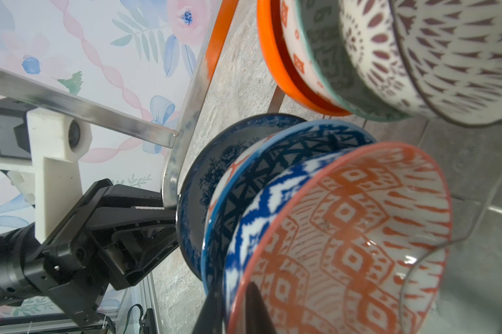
Q: Depth to the plain orange bowl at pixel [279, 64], please.
A: Roughly 115 millimeters
Q: In the wrist view, how should the gripper be shifted to sit in line with the plain orange bowl?
A: Right 26 millimeters, up 83 millimeters
